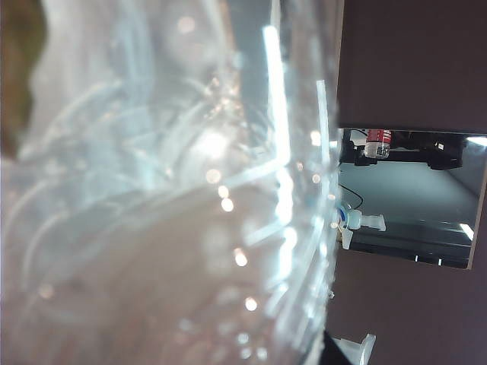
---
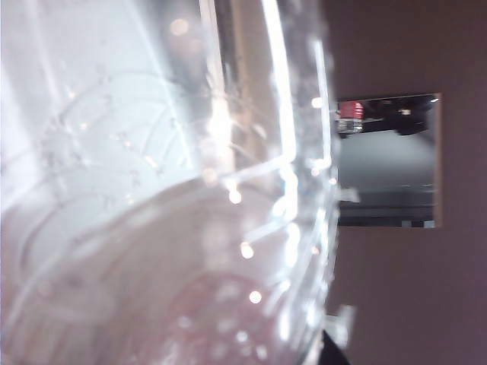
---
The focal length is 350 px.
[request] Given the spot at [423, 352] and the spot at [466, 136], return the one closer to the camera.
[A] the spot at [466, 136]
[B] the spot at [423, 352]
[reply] A
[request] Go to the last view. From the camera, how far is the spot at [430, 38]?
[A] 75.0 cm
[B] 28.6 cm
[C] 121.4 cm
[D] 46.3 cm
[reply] D
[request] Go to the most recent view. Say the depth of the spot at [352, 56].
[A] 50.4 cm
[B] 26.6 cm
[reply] A
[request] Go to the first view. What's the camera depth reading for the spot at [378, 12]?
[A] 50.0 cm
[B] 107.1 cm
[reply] A
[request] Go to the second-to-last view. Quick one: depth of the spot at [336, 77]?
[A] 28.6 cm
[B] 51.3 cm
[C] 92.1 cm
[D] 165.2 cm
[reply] B
